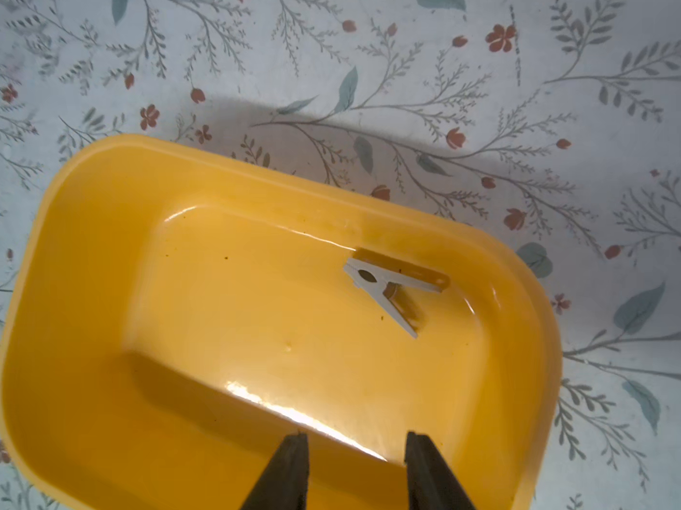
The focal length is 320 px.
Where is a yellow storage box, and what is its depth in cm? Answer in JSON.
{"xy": [96, 338], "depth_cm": 20.1}
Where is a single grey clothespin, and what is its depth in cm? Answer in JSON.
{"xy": [390, 287], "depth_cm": 19.2}
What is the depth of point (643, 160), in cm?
17.6
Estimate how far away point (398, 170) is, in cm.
19.9
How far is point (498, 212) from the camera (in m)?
0.187
